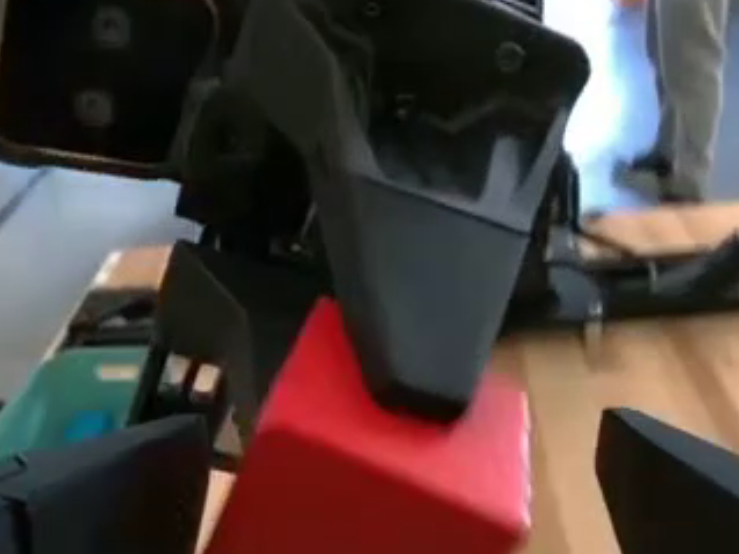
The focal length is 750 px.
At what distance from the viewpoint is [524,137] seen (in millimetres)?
128

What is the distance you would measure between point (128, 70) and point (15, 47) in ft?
0.075

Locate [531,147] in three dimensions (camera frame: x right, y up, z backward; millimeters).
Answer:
(26, 21, -126)

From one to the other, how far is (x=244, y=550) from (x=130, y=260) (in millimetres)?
721

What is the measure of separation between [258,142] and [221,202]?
17 mm

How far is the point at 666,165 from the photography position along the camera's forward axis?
245.4cm

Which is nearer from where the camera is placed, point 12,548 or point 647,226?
point 12,548

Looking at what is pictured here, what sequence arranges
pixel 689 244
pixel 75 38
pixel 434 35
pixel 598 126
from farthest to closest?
pixel 598 126 > pixel 689 244 > pixel 75 38 > pixel 434 35

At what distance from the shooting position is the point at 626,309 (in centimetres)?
60.5

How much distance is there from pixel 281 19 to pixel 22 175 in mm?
3840

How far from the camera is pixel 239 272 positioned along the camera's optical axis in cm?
15.1

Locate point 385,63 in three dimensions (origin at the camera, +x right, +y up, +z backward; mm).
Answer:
(3, 37, -132)

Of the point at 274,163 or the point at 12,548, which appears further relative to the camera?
the point at 274,163

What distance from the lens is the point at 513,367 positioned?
1.868 feet

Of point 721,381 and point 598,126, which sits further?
point 598,126

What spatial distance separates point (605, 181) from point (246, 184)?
265.4 cm

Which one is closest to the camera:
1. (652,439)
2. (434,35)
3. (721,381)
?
(652,439)

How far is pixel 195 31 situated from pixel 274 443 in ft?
0.374

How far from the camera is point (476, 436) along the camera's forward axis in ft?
0.287

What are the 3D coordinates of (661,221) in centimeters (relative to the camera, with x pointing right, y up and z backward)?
(27.4, 5.2, -72.4)

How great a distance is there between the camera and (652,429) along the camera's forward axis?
0.315 ft

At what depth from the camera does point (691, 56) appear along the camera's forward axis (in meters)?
2.202

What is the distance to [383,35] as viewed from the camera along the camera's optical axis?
0.425ft
